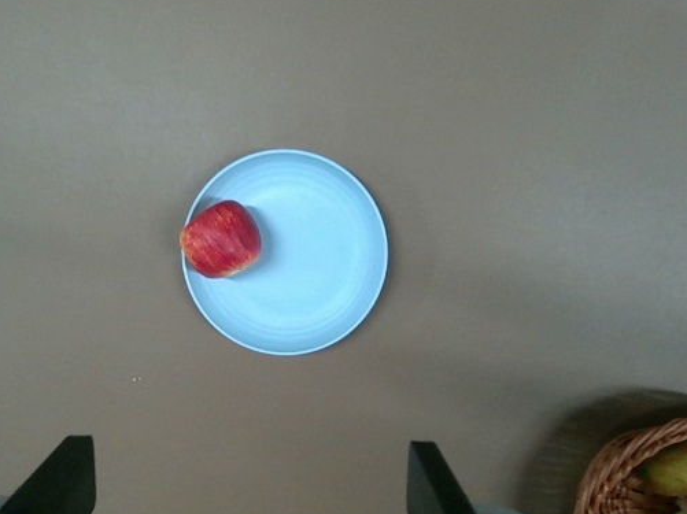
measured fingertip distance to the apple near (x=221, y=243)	32.2 centimetres
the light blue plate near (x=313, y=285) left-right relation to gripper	right
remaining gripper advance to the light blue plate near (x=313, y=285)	37.1 centimetres
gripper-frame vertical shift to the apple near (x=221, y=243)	5.9 centimetres up
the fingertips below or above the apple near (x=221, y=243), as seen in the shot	below
